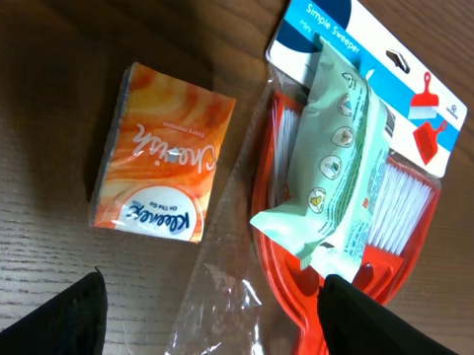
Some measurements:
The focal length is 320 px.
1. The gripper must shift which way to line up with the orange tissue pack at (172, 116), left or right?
Pretty sure it's left.
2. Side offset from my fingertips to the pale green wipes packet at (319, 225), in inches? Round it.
2 in to the right or so.
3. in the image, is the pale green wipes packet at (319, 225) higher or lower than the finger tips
The pale green wipes packet at (319, 225) is higher in the image.
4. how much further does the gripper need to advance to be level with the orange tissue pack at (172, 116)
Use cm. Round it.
Still 7 cm.
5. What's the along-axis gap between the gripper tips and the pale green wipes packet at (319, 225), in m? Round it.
0.06 m in the pointing direction.
